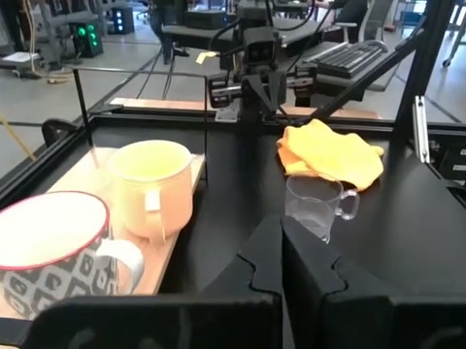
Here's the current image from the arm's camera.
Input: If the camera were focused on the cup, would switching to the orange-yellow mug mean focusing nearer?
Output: no
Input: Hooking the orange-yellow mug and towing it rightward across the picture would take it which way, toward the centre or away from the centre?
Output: toward the centre
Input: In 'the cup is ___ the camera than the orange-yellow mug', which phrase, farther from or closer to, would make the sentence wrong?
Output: farther from
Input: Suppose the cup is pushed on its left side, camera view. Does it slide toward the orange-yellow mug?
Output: yes
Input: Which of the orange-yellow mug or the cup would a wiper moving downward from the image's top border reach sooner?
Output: the orange-yellow mug
